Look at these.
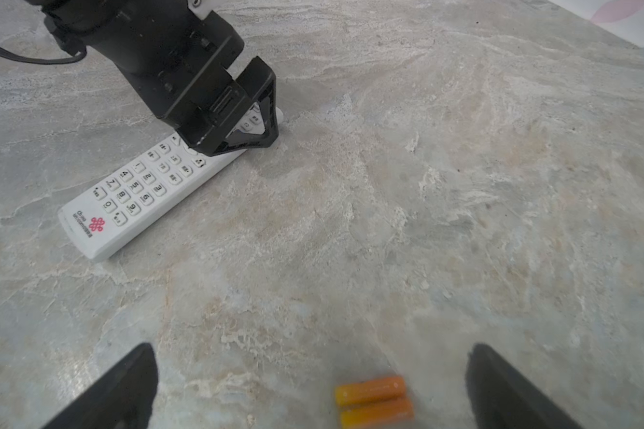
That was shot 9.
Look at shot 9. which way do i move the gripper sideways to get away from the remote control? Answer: Right
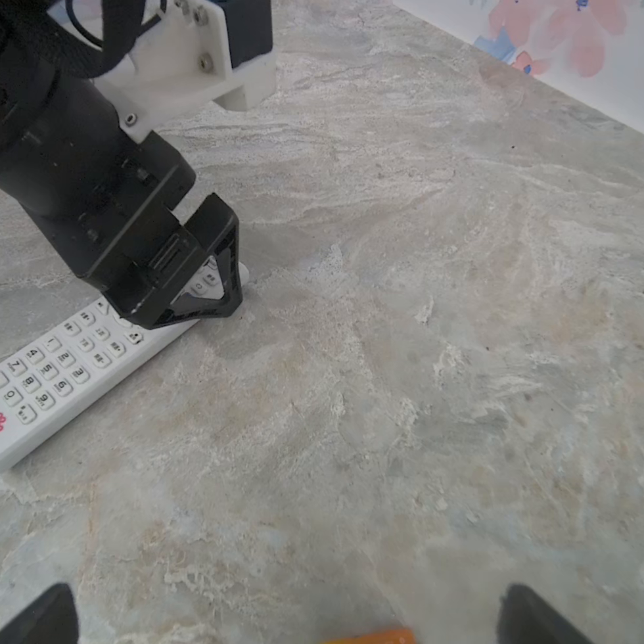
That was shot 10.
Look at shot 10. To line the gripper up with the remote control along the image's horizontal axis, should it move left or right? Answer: Left
